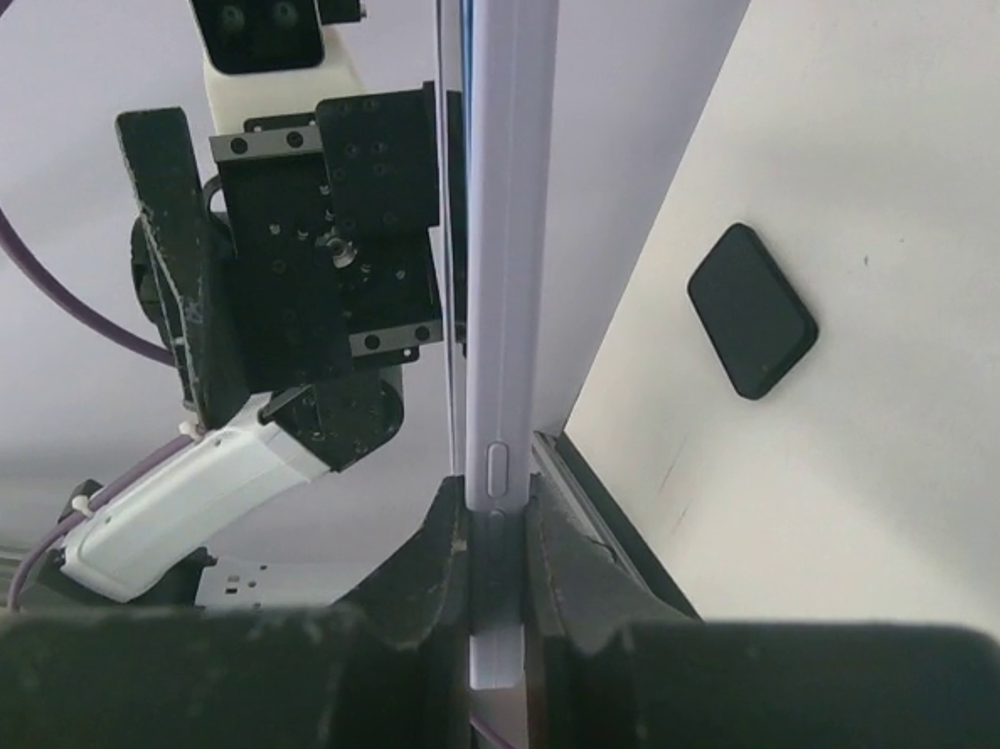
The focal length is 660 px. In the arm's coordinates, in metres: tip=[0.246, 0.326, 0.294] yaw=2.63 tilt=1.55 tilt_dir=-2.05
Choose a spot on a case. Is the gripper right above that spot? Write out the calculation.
Case: at (515, 253)
Spot straight below the gripper: right of the image
Gap right in the image ≈ 0.061 m (as if seen from straight overhead; perspective puts the point's pixel left of the landing spot)
Gap up in the image ≈ 0.000 m
Image right, in the arm's axes = (cos(yaw), sin(yaw)) = (cos(2.63), sin(2.63)) = (-0.872, 0.490)
Image up, in the arm's axes = (-sin(yaw), cos(yaw)) = (-0.490, -0.872)
Move = gap right * image right + gap up * image up = 0.061 * (-0.872, 0.490) + 0.000 * (-0.490, -0.872) = (-0.053, 0.030) m
New position = tip + move = (0.246, 0.326) + (-0.053, 0.030) = (0.193, 0.356) m
Length of the move = sqrt((-0.053)^2 + 0.030^2) = 0.061 m
Lined up (within 0.02 m)? 0.061 >= 0.02, so no
